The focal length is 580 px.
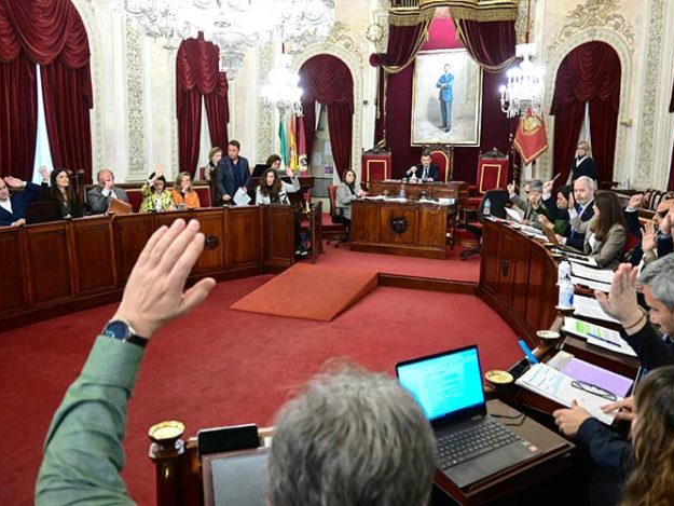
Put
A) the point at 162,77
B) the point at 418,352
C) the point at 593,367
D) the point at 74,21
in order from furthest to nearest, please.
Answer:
the point at 162,77 > the point at 74,21 > the point at 418,352 > the point at 593,367

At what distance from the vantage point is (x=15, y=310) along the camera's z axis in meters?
5.32

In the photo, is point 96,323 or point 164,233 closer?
point 164,233

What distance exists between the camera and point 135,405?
384 cm

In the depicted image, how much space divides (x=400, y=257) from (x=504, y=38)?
4.71 metres

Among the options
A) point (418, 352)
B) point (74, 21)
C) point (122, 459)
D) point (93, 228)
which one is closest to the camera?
point (122, 459)

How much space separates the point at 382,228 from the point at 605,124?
14.4 ft

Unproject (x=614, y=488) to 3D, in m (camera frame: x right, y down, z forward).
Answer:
(0.97, 0.82, 2.05)

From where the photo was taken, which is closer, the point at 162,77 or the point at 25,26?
the point at 25,26

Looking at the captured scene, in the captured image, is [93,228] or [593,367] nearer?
[593,367]

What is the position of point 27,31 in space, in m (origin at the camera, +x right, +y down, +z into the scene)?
(-3.74, -2.67, 7.03)

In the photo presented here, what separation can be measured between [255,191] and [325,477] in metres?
7.89

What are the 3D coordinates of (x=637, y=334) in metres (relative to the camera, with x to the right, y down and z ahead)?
(0.98, 0.27, 1.91)

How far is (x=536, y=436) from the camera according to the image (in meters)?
2.12

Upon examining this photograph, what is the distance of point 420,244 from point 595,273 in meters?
4.48

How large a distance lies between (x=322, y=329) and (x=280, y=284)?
4.86 ft

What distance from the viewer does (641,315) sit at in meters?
1.91

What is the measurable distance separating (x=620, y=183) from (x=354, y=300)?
5.83 metres

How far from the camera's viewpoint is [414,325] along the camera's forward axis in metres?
5.75

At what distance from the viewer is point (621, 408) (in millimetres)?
2110

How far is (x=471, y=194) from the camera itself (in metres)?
11.0

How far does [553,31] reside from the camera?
1020 centimetres

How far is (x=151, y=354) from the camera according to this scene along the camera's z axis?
15.7ft
